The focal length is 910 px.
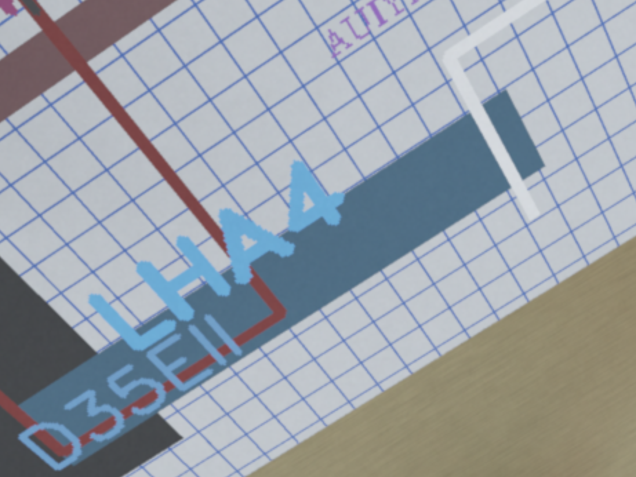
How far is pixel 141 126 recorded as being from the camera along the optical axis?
0.694 feet

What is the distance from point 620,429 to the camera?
1.621 metres

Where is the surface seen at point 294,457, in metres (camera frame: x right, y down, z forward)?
(-0.039, 0.363, 1.497)

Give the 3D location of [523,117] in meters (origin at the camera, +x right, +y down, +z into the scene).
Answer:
(0.052, -0.030, 0.230)

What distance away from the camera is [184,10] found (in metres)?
0.201

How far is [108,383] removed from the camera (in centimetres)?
24.3

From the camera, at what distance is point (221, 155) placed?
0.219 meters

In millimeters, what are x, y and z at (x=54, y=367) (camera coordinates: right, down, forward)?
(-69, 34, 238)

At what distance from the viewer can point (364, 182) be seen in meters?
0.230

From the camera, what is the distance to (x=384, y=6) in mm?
210

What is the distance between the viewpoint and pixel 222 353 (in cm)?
24.6

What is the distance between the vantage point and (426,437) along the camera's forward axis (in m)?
1.536
